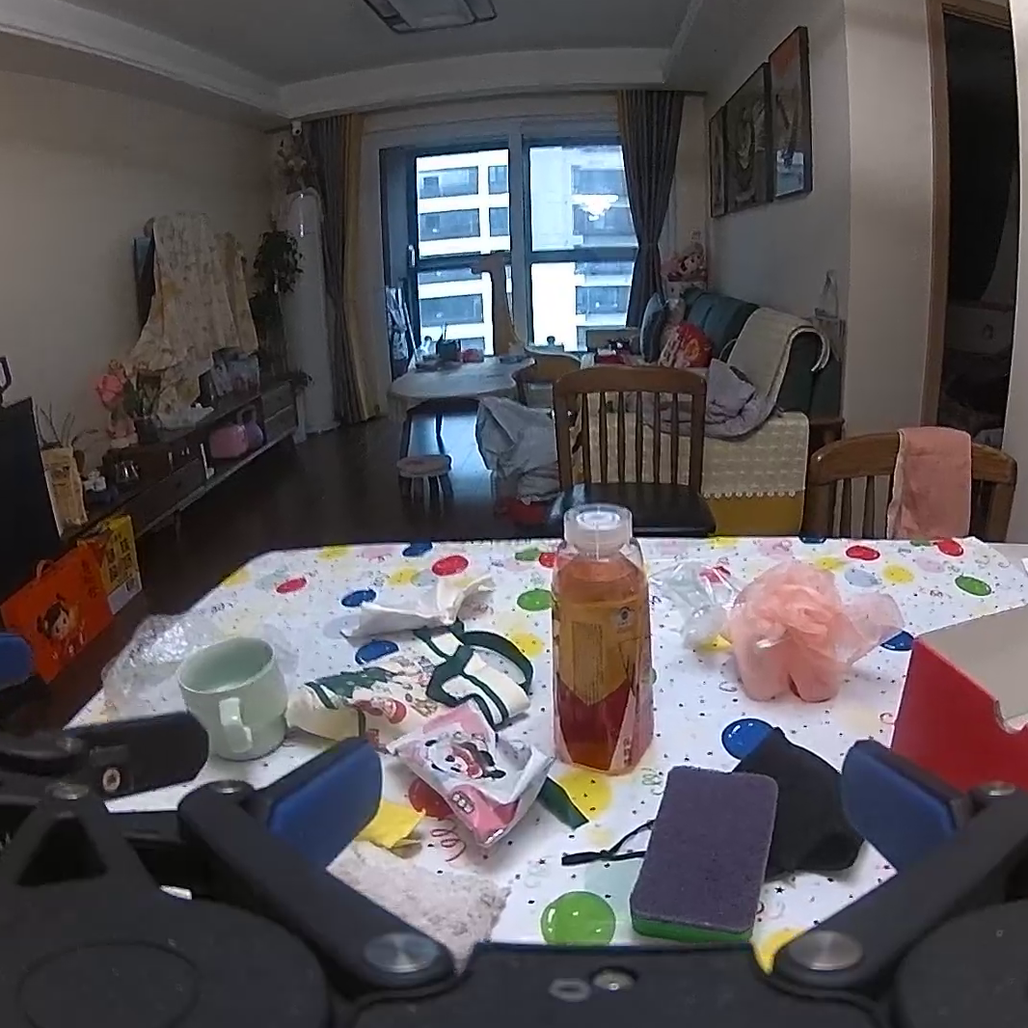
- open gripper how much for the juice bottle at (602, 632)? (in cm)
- My estimate is 6.4 cm.
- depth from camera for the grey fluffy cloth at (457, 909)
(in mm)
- The grey fluffy cloth at (457, 909) sits about 372 mm away.
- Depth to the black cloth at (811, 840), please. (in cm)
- It's about 39.6 cm away.
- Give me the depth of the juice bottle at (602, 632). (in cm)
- Roughly 45.0 cm from the viewpoint.
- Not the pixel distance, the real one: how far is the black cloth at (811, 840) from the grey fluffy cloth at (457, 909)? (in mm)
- Estimated: 210 mm.
